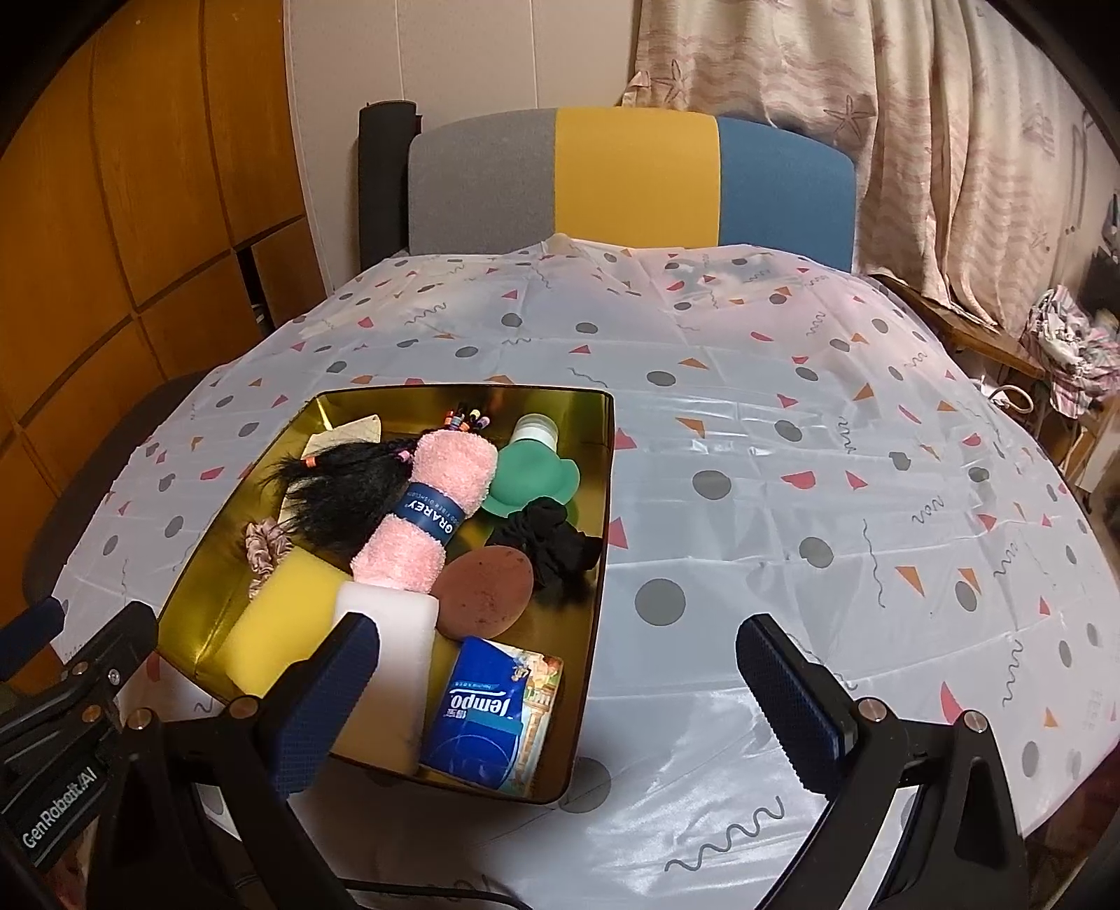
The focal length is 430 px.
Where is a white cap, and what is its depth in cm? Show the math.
Pixel: (538, 428)
Opposite edges: (514, 427), (558, 434)
Apparent size = √((558 - 514)² + (434 - 427)²) = 45 px
Actual size ≈ 3.3 cm
Distance = focal length · actual size / apparent size = 430 · 3.3 / 45 = 31.5 cm
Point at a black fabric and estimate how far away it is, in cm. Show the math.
Pixel: (558, 551)
Opposite edges: (511, 513), (582, 575)
Apparent size = √((582 - 511)² + (575 - 513)²) = 94 px
Actual size ≈ 5.4 cm
Distance = focal length · actual size / apparent size = 430 · 5.4 / 94 = 24.7 cm
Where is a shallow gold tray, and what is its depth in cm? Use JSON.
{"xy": [208, 598], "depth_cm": 23.0}
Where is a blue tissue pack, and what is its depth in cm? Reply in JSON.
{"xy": [488, 731], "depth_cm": 17.1}
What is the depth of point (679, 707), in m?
0.204
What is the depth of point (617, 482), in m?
0.325
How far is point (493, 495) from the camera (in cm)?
28.2
